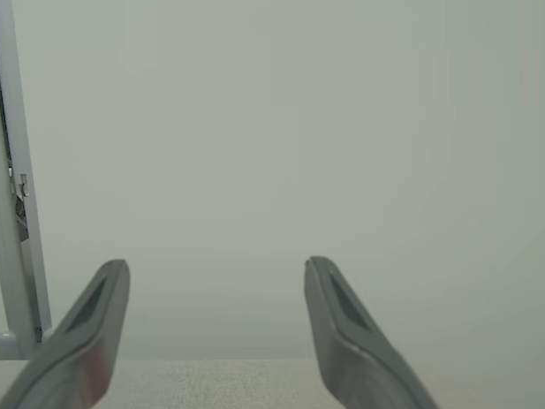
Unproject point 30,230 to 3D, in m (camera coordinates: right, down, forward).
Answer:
(-0.373, 0.038, 0.626)

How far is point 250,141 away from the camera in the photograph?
24.88 inches

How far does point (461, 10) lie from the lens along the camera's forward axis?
0.618m

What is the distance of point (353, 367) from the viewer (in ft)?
0.260

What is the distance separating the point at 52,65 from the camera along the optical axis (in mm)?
575

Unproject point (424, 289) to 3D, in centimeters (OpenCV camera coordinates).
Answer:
(23.7, 13.6, 71.9)

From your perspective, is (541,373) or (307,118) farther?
(541,373)

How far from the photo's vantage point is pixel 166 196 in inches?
25.07

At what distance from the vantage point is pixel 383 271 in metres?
0.704

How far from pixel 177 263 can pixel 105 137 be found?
21.8cm

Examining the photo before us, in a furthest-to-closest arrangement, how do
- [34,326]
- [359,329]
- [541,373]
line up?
[541,373] > [34,326] > [359,329]

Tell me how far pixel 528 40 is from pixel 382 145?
22.7 cm

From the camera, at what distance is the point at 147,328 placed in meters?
0.687

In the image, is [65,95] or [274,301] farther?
[274,301]

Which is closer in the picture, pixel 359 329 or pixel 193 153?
pixel 359 329

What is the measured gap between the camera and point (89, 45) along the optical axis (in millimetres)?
575

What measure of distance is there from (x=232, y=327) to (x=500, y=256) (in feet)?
1.415

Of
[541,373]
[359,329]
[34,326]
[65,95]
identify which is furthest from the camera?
[541,373]

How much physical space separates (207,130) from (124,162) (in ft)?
0.427

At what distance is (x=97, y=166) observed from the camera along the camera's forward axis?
2.017 ft

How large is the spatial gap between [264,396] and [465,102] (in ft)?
1.612

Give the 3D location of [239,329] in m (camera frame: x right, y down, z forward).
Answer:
(-0.055, 0.207, 0.705)

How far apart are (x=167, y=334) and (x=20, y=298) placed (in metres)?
0.245
